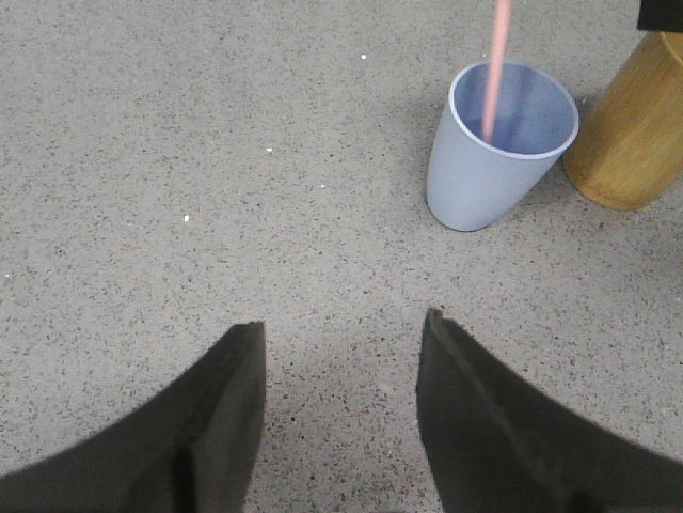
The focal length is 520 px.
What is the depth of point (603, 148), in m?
0.386
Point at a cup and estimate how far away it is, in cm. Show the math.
Position in the image: (470, 182)
Opposite edges: (430, 209), (544, 73)
Apparent size = √((544 - 430)² + (209 - 73)²) = 177 px
Real size ≈ 11.5 cm
Depth = focal length × real size / apparent size = 520 × 11.5 / 177 = 33.8 cm
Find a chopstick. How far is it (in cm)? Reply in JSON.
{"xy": [493, 75], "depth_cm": 31.3}
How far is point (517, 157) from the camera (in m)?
0.290
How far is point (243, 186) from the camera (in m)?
0.390
